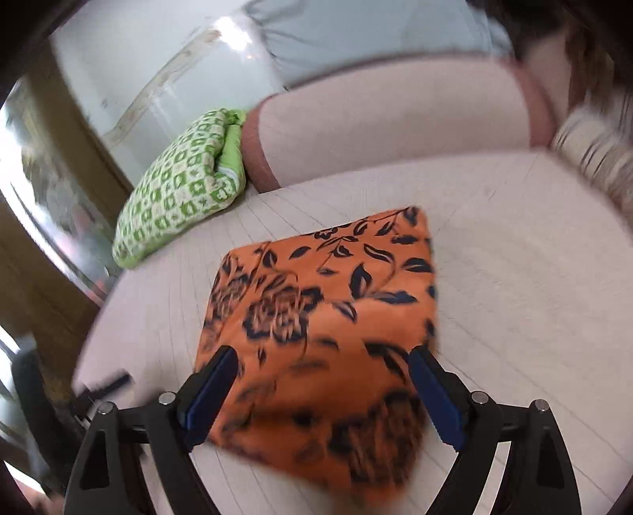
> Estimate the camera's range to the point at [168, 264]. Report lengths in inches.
~20.3 in
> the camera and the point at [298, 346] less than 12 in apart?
Yes
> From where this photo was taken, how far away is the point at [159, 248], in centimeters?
~60.4 cm
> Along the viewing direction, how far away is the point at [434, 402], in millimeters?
~77 mm
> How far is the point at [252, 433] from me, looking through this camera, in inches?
~5.9 in
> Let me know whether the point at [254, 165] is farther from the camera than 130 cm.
No
